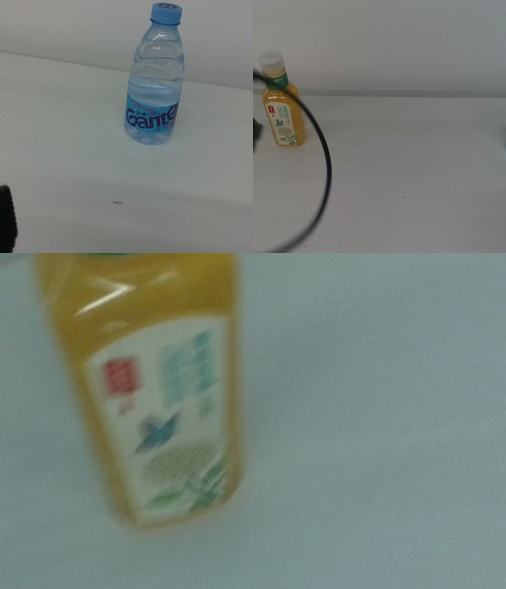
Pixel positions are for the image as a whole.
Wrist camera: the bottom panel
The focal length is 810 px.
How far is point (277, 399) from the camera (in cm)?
36.6
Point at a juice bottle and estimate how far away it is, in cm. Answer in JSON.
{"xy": [149, 368], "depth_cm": 24.9}
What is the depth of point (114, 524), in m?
0.352
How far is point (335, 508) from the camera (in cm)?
33.6
